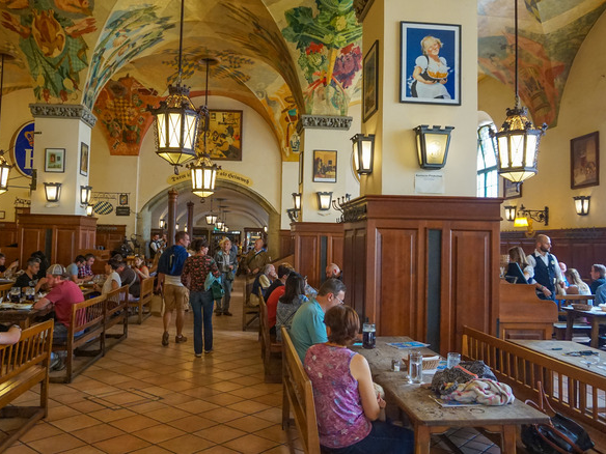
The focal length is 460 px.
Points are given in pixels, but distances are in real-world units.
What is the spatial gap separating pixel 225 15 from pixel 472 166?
7135mm

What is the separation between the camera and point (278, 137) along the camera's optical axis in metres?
15.6

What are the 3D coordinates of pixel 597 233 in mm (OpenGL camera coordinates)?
(6246, -144, -9933)

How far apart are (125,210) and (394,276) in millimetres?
12838

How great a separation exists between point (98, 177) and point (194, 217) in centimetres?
1434

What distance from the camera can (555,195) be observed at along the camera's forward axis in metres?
11.4

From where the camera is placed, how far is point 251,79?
13736mm

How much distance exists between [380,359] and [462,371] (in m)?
0.79

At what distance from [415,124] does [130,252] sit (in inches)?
420

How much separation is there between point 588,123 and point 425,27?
7580mm

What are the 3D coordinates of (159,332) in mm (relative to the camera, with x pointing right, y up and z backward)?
(-2358, -1727, -7465)

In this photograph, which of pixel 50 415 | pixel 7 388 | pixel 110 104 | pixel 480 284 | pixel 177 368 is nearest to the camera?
pixel 7 388

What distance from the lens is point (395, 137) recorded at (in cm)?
467

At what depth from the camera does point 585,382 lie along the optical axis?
100 inches

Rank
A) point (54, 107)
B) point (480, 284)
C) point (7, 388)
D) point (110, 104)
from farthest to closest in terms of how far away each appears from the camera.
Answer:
point (110, 104), point (54, 107), point (480, 284), point (7, 388)

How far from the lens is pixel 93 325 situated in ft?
18.9

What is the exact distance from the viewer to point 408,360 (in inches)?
118

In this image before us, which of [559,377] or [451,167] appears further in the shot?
[451,167]

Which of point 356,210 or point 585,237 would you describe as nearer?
point 356,210

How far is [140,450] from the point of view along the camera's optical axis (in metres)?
3.24

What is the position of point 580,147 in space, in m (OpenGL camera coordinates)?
(6.27, 1.79, -10.56)

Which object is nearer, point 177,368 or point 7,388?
point 7,388

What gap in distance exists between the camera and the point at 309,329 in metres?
3.35
